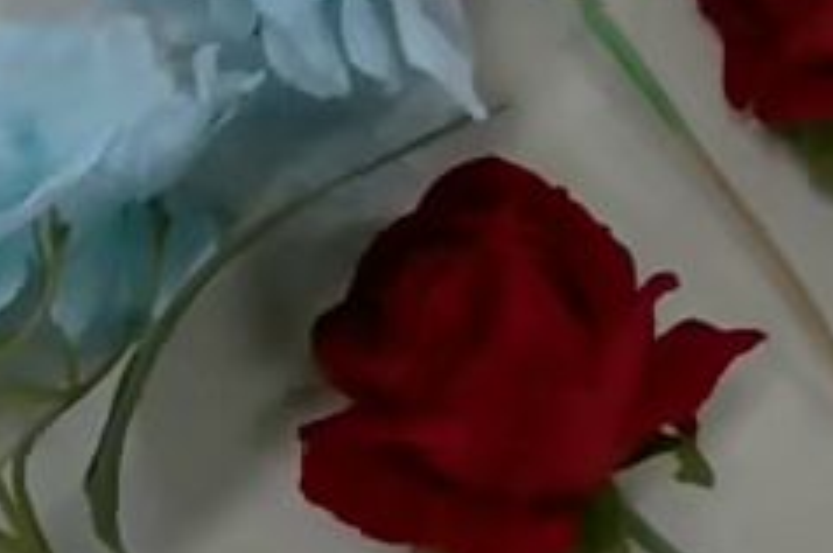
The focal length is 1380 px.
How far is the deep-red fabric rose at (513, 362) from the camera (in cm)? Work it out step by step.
Physical size ≈ 7.8 cm
Endpoints: (385, 541), (608, 231)
Size in the image = sqrt((608 - 385)^2 + (541 - 231)^2) = 382 px
Distance from the camera = focal length * physical size / size in the image = 1380 * 7.8 / 382 = 28.2 cm
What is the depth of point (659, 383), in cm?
28.0
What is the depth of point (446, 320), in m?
0.27
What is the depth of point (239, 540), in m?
0.31
